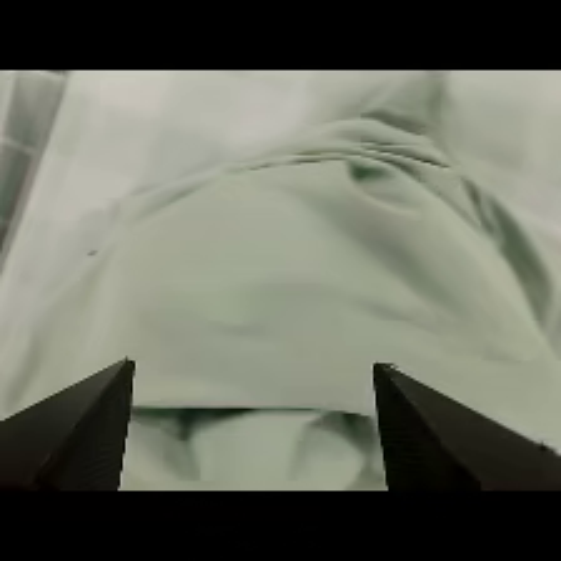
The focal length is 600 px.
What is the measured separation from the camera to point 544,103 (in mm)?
336

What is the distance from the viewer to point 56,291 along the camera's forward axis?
12.99 inches

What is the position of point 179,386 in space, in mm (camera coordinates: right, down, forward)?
(-43, 51, 316)

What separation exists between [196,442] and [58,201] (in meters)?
0.154

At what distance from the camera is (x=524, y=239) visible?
0.328 meters

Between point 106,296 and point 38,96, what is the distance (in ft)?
0.406

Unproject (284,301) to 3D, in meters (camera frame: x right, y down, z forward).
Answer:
(0.012, 0.006, 0.322)

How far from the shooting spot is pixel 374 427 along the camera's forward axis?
31.8 centimetres

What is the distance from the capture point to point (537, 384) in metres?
0.324

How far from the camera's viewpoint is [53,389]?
32.5 cm

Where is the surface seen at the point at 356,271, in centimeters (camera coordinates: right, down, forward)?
(5.1, -1.0, 32.5)

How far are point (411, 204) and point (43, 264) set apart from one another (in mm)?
205

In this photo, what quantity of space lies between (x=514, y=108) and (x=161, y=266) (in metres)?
0.215

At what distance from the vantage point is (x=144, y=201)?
0.334m

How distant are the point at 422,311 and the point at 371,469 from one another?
88mm

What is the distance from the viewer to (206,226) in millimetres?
328

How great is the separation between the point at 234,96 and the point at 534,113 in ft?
0.552

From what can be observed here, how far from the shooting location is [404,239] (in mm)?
324
